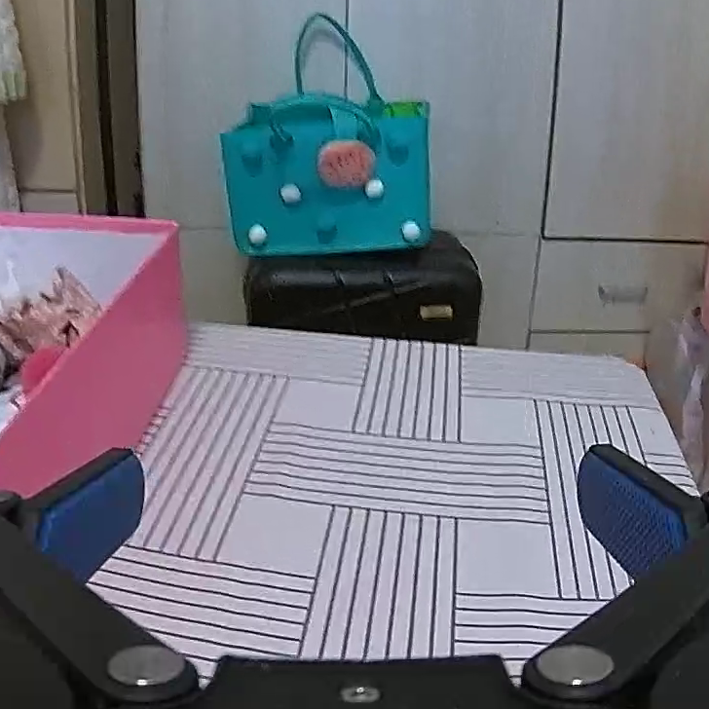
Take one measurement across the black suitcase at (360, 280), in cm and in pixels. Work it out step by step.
Real span ≈ 35.6 cm
Endpoints: (245, 271), (482, 290)
Span in pixels = √((482 - 245)² + (290 - 271)²) = 238 px
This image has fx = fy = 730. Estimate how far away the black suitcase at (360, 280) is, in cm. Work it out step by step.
Distance from the camera = focal length · real span / span in pixels = 730 · 35.6 / 238 = 109.2 cm
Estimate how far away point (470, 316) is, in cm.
109.0
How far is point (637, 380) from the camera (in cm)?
55.0
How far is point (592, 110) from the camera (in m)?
1.176
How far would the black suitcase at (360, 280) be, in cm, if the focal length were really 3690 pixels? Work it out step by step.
Distance from the camera = focal length · real span / span in pixels = 3690 · 35.6 / 238 = 551.9 cm
